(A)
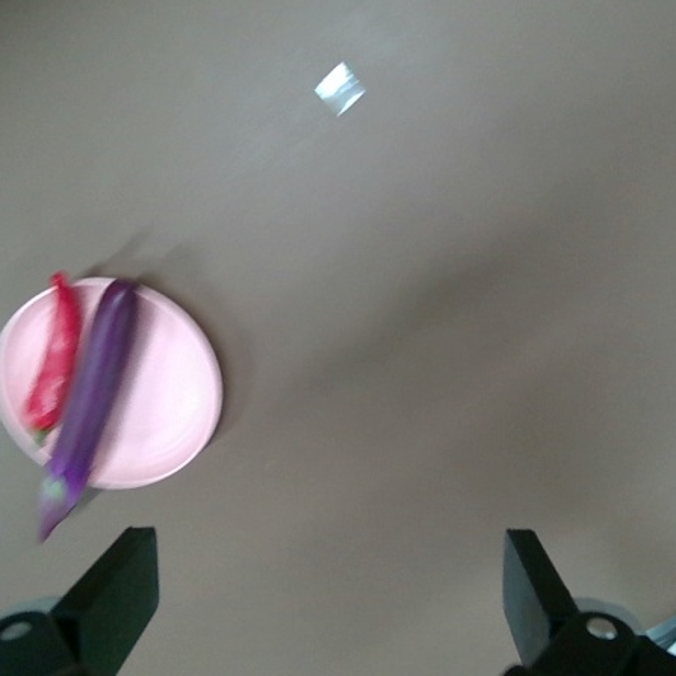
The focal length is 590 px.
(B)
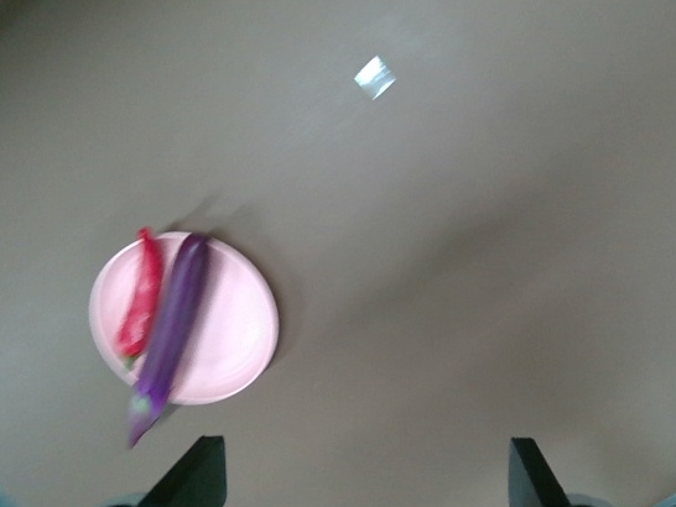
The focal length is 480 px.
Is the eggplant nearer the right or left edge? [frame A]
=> left
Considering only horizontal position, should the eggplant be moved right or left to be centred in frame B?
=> right
